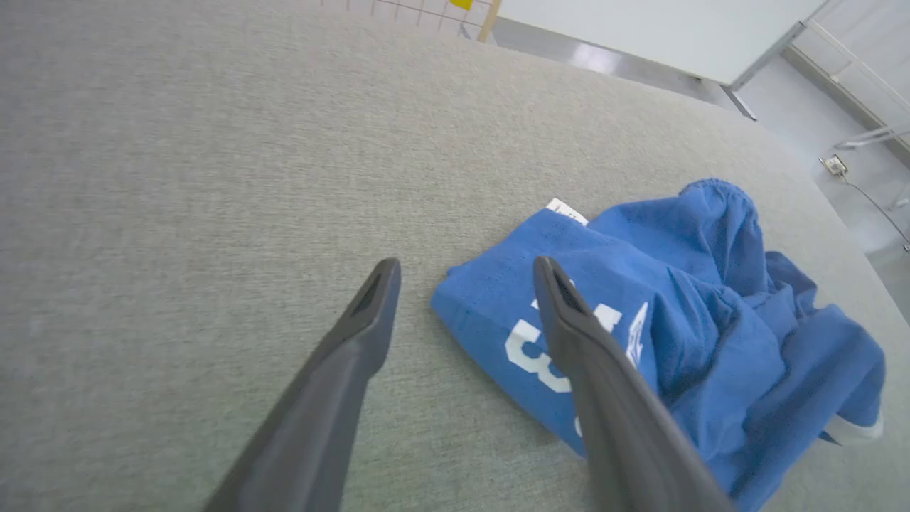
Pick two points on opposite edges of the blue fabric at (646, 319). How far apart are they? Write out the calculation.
Physical size ≈ 15.7 cm
Opposite edges: (553, 212), (783, 475)
Size in the image = √((783 − 553)² + (475 − 212)²) = 349 px
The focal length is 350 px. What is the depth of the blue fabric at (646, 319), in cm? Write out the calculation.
Depth = focal length × physical size / size in the image = 350 × 15.7 / 349 = 15.7 cm
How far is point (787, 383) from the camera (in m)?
0.15
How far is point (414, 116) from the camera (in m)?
0.21
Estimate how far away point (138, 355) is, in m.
0.11
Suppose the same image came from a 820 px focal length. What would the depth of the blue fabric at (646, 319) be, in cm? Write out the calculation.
Depth = focal length × physical size / size in the image = 820 × 15.7 / 349 = 36.9 cm
